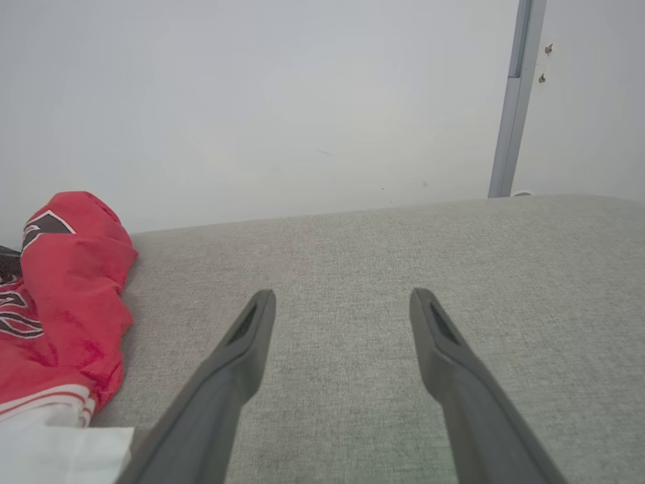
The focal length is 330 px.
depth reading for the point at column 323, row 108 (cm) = 45.3
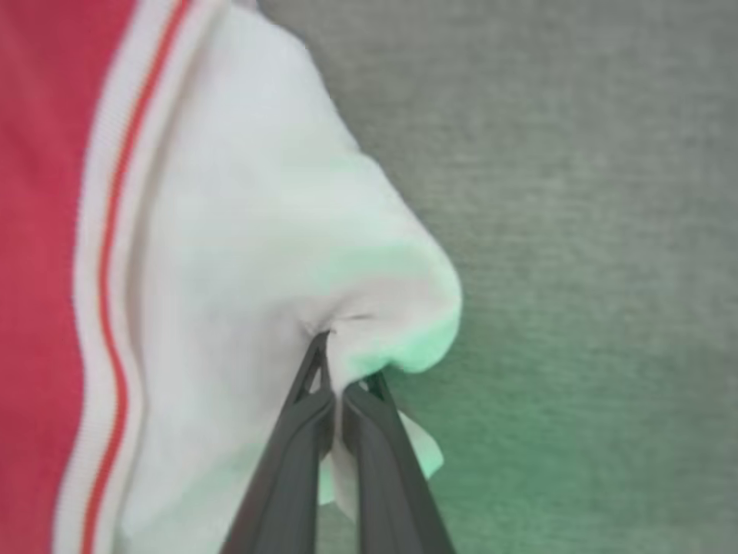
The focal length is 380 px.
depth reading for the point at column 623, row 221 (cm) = 9.2
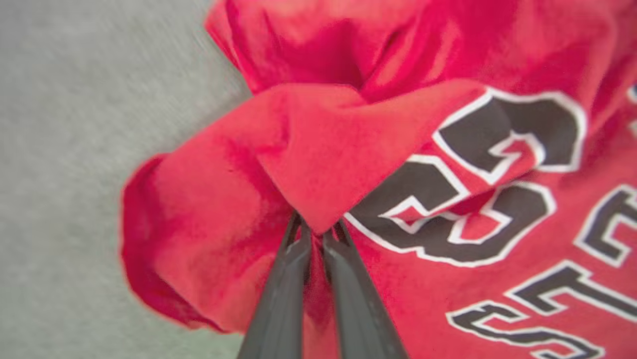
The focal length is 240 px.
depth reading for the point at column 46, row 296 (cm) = 14.7
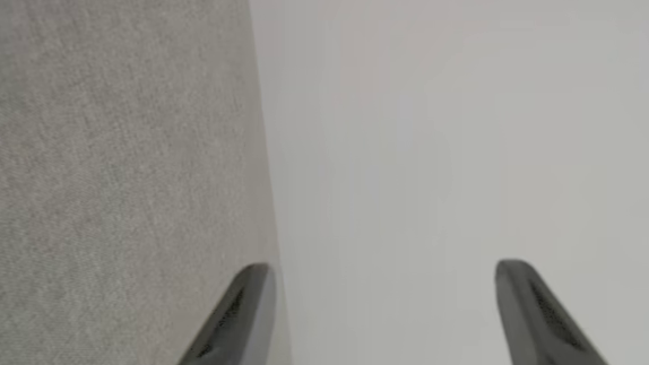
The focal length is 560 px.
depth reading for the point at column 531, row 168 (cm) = 59.7
